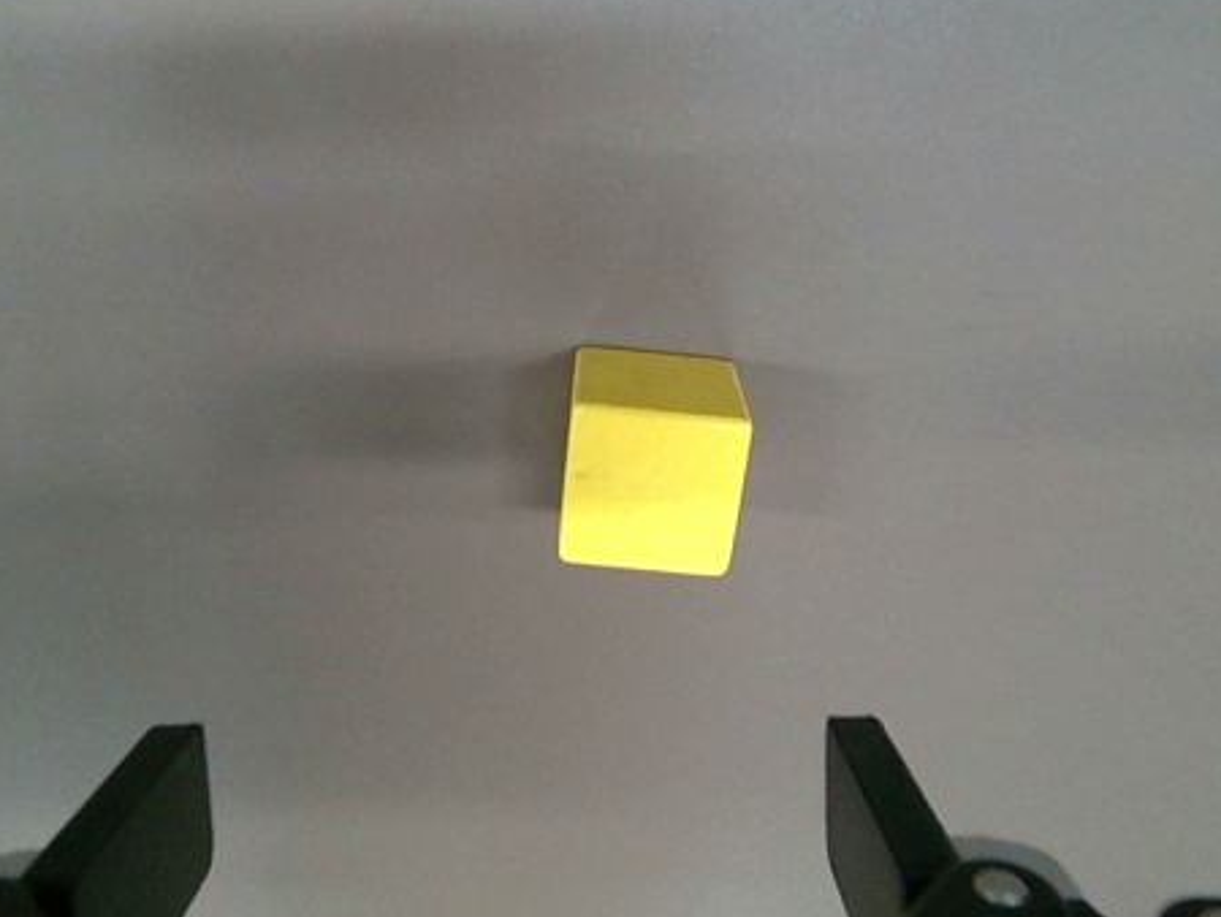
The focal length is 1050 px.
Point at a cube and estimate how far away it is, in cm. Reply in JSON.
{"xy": [655, 459], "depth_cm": 28.1}
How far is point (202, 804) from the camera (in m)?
0.146
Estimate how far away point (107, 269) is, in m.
0.317
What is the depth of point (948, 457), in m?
0.333
